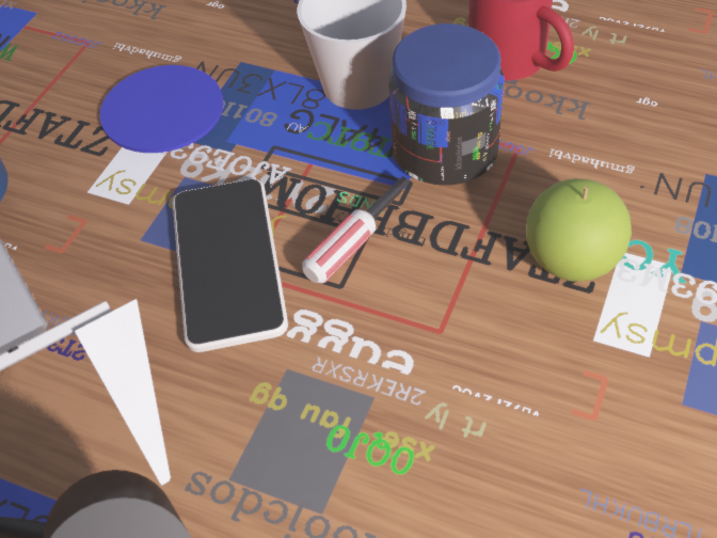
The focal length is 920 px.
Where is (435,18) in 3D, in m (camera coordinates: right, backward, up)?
(0.069, -0.815, 0.223)

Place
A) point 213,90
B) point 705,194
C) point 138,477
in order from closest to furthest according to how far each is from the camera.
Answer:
point 138,477 < point 705,194 < point 213,90

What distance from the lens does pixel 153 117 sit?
2.475ft

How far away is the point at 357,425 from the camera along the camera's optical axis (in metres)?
0.578

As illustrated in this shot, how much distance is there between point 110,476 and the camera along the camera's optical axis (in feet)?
1.489

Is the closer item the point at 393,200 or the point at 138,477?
the point at 138,477

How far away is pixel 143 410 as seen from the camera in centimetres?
43.1

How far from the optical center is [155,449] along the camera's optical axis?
434 millimetres

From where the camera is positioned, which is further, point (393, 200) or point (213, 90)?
point (213, 90)

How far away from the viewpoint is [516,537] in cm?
52.7

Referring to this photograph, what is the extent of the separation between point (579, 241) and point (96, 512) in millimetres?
343

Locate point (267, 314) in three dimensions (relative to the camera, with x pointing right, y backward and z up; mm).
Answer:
(-62, -624, -31)

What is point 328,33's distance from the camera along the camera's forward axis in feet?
2.473

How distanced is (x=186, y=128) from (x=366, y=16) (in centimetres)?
17.3

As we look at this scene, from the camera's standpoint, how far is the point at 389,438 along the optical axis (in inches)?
22.48

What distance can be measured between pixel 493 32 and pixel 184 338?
0.341m

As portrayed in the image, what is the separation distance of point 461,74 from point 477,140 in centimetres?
5.2
